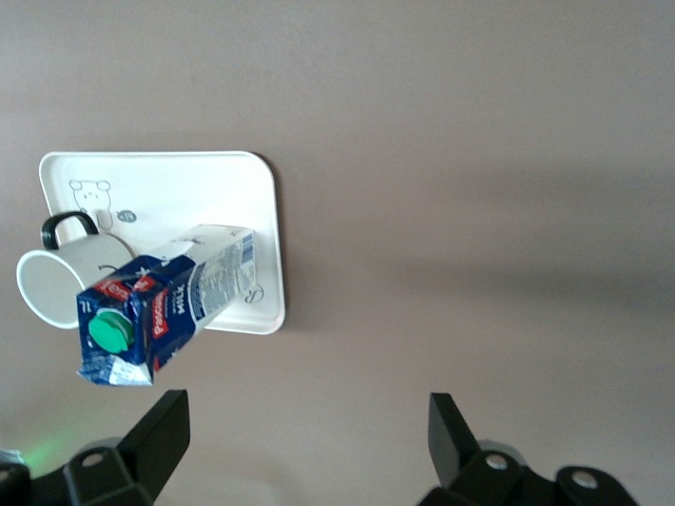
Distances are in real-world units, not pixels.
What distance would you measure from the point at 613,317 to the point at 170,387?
564 millimetres

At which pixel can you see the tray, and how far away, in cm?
(210,179), 45.2 cm

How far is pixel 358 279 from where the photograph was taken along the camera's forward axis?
1.491ft

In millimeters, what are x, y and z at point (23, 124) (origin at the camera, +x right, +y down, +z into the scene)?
(-380, -156, 486)

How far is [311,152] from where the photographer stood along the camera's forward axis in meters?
0.416

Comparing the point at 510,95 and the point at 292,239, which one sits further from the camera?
the point at 292,239

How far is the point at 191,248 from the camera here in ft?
1.241

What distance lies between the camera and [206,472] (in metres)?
0.635

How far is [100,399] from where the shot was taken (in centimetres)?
63.4

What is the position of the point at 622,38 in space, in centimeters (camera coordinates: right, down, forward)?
(22.6, -17.3, 32.3)

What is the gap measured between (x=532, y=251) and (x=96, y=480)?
1.290ft

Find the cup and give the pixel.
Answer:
(63, 277)

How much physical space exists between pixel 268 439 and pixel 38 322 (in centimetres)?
38.6

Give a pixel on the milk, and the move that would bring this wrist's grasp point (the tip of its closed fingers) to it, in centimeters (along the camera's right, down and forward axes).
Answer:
(159, 310), offset (-13.3, -1.5, 16.0)

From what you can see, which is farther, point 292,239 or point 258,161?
point 292,239

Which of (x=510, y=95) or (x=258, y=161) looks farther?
(x=258, y=161)

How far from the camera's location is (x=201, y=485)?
64.9cm

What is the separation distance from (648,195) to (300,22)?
1.150ft

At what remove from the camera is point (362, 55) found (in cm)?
37.3

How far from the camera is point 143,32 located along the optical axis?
1.354 feet
